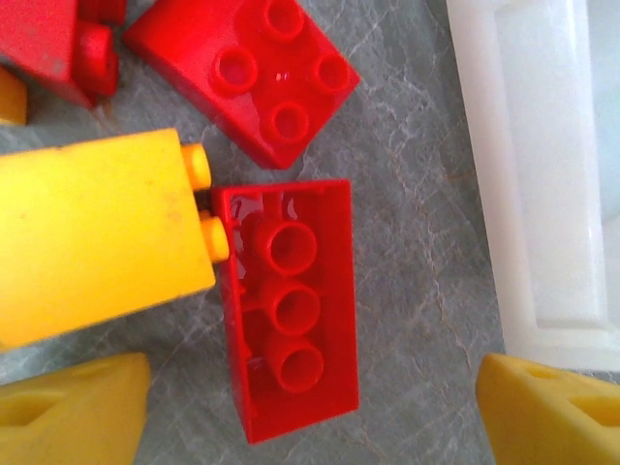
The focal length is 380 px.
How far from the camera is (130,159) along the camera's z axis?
0.220 ft

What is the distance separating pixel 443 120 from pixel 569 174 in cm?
4.7

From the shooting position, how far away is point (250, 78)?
8.3 cm

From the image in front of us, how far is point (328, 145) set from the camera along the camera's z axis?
11.6 cm

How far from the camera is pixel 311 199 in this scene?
96 mm

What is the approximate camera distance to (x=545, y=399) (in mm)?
68

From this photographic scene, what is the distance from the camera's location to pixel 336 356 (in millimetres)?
103

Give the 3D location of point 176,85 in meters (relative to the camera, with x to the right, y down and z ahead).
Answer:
(-0.034, -0.036, 0.093)

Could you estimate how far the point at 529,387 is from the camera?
2.88 inches

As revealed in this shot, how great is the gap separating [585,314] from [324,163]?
0.089m

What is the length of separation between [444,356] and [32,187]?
14.2 cm

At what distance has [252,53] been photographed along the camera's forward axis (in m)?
0.086

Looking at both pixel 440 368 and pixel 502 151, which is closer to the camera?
pixel 502 151

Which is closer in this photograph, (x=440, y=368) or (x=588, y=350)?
(x=588, y=350)

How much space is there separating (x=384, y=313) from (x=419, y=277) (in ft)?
0.061

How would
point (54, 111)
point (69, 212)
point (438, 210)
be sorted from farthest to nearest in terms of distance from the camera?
point (438, 210) → point (54, 111) → point (69, 212)

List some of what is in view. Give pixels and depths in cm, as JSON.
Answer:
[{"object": "bin wall", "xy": [542, 174], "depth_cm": 10.0}, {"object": "red brick", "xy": [291, 305], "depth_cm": 9.6}, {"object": "yellow brick", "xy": [97, 232], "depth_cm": 6.6}]

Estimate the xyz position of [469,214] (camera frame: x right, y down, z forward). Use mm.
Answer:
(59, -6, 142)
